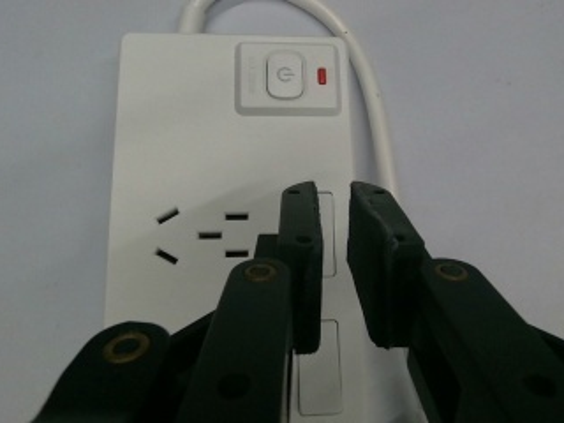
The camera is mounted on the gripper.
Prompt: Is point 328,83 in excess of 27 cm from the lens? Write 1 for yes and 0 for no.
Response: 0

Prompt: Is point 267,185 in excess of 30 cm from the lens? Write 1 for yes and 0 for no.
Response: 0

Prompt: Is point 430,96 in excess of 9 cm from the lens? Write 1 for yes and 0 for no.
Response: 1

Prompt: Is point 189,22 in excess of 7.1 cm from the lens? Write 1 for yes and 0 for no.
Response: 1

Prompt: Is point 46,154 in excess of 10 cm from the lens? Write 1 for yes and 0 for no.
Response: 1

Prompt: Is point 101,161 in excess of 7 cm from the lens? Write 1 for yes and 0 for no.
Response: 1

